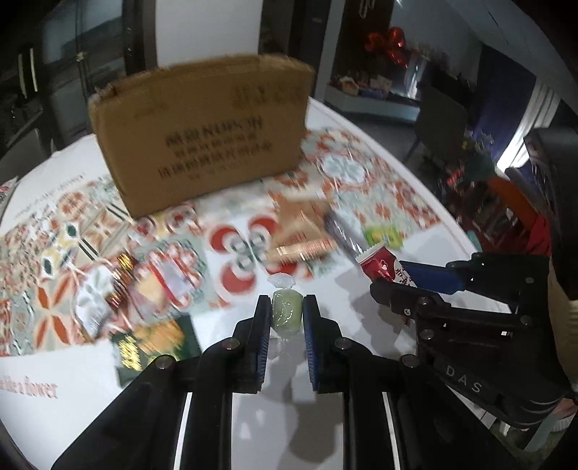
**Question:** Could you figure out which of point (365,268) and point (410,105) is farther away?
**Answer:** Point (410,105).

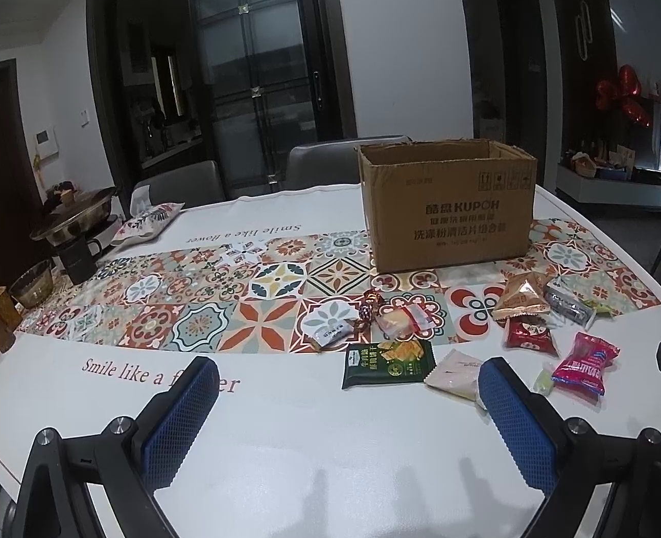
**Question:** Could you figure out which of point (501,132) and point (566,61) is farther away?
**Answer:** Point (501,132).

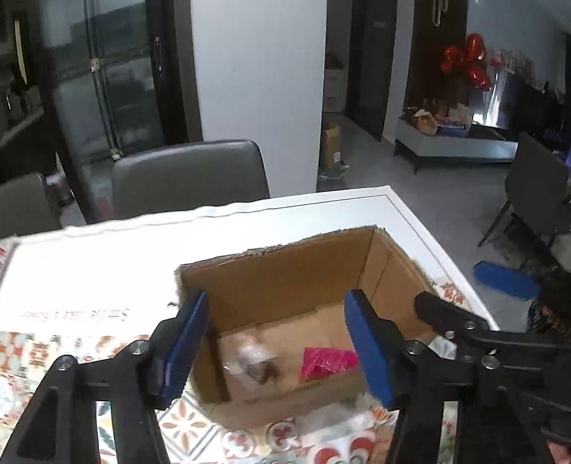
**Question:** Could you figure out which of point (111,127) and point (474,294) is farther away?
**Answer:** Point (111,127).

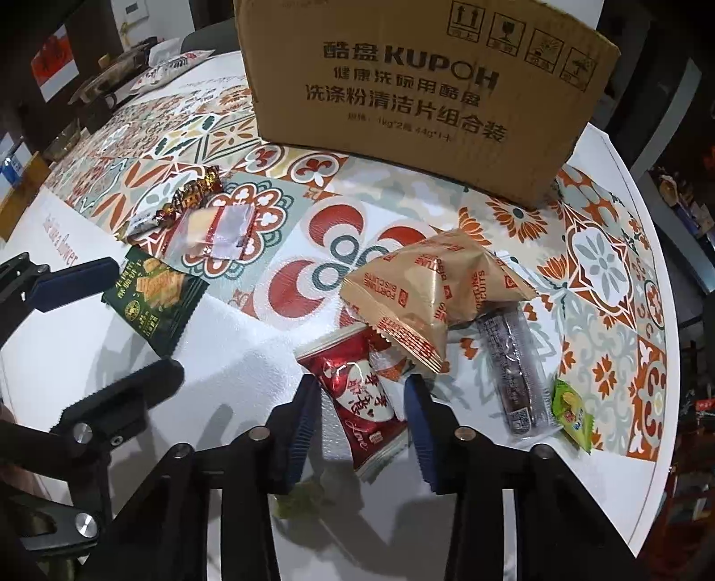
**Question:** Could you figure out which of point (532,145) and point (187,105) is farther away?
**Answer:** Point (187,105).

